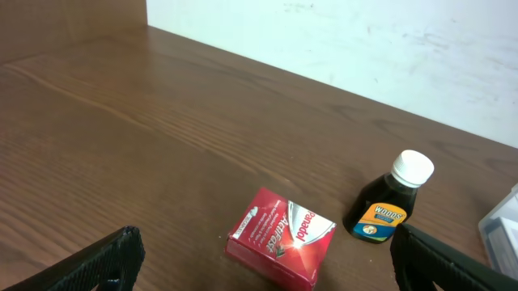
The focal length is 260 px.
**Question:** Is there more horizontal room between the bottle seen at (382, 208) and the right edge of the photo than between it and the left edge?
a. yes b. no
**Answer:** b

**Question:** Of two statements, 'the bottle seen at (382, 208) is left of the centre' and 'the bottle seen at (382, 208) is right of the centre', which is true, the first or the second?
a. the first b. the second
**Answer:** b

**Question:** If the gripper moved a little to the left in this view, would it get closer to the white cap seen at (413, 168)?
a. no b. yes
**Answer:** a

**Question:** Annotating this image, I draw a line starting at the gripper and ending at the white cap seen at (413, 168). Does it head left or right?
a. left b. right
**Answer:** b

